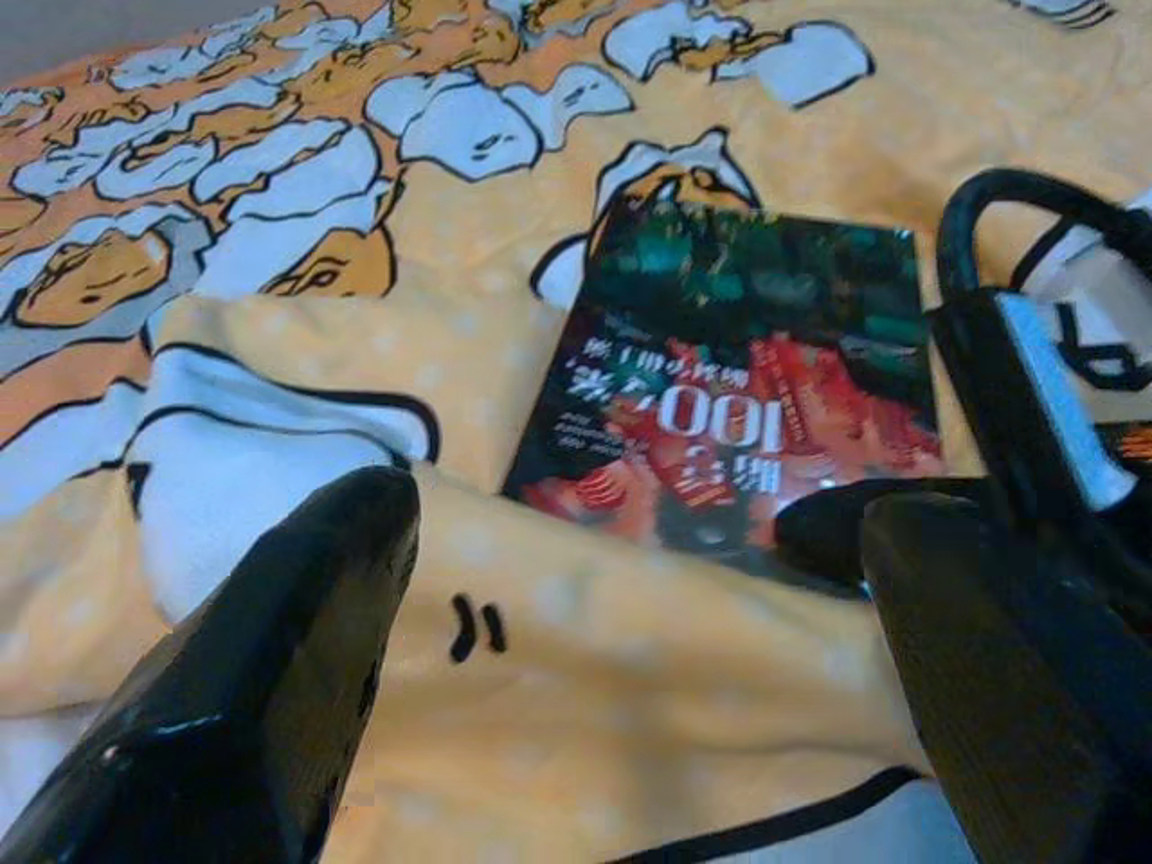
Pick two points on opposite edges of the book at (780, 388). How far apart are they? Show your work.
True size: about 13.6 cm
Opposite edges: (564, 331), (937, 430)
Size in pixels = sqrt((937 - 564)^2 + (430 - 331)^2) = 386 px
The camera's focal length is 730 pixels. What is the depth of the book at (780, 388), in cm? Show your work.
Distance from the camera = focal length * true size / size in pixels = 730 * 13.6 / 386 = 25.7 cm
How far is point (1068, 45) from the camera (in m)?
0.451
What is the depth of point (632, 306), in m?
0.288
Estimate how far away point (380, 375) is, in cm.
27.1
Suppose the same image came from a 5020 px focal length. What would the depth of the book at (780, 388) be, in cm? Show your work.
Distance from the camera = focal length * true size / size in pixels = 5020 * 13.6 / 386 = 176.9 cm
